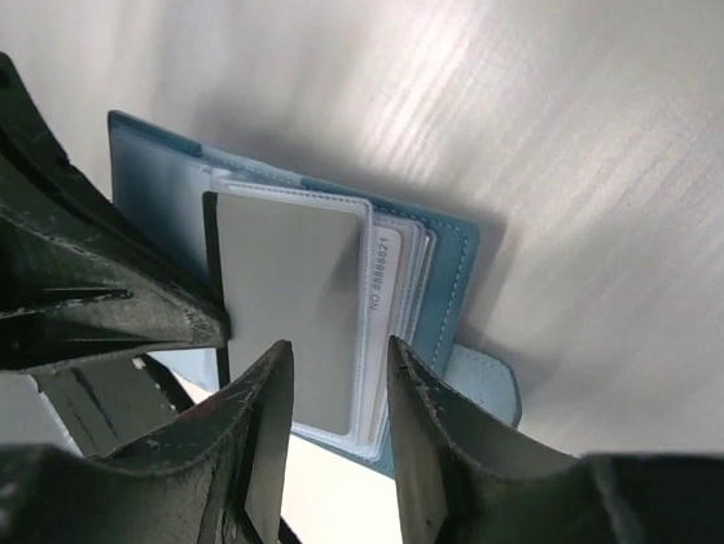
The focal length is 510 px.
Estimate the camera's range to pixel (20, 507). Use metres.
The depth is 0.030 metres.
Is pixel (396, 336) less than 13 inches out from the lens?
Yes.
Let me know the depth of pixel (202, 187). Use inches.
It's 6.6 inches away.
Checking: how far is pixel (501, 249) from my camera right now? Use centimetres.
It's about 15.3 centimetres away.
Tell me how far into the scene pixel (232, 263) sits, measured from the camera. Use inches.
The camera is 6.7 inches from pixel (232, 263).
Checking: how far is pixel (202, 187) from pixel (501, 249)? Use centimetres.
They're about 9.9 centimetres apart.
